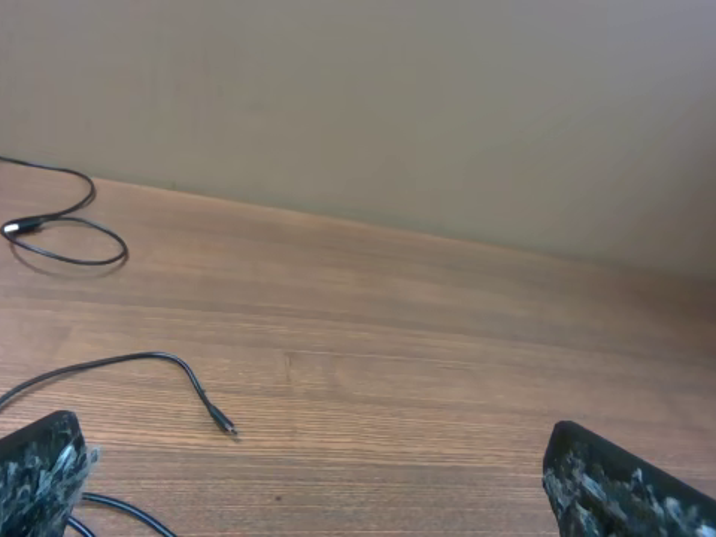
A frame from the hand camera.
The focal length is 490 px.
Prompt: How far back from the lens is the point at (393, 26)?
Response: 54.0cm, roughly.

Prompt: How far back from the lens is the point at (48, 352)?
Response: 31.1cm, roughly.

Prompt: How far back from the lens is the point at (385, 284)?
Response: 52.7cm, roughly.

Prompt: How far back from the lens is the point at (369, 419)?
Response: 34.9cm, roughly.

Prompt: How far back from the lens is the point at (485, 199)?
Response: 68.4cm, roughly.

